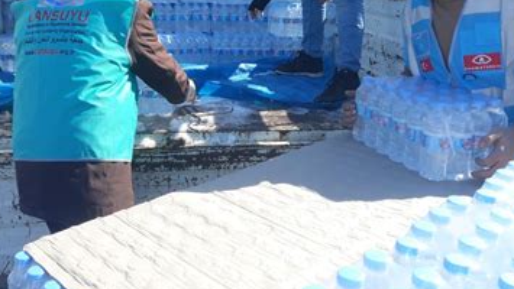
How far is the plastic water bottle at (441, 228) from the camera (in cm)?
141.3
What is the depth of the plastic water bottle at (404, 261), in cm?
129.3
